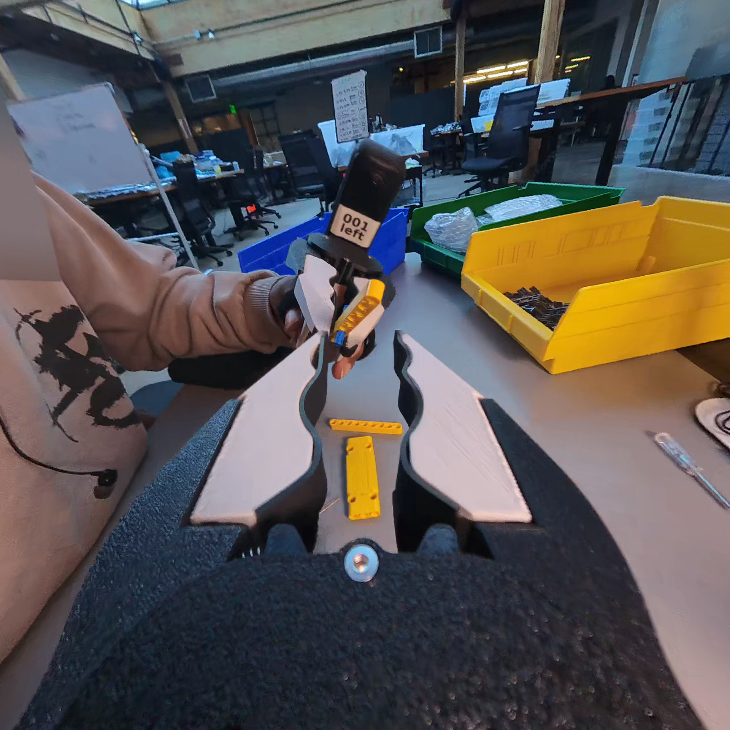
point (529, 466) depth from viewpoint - 73 mm
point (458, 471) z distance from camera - 72 mm
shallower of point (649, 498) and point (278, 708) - point (278, 708)
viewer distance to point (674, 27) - 3668 mm
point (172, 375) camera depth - 419 mm
